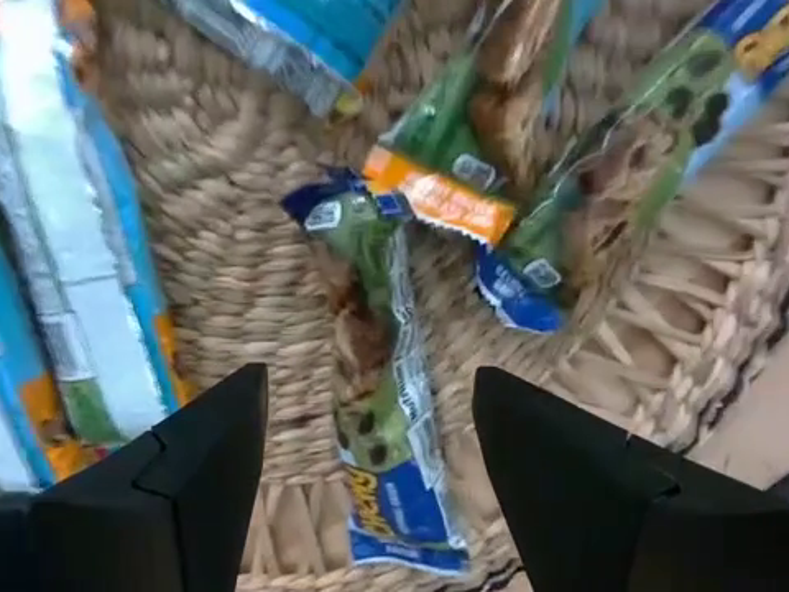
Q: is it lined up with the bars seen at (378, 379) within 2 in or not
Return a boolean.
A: true
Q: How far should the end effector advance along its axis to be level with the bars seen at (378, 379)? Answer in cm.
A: 3.9
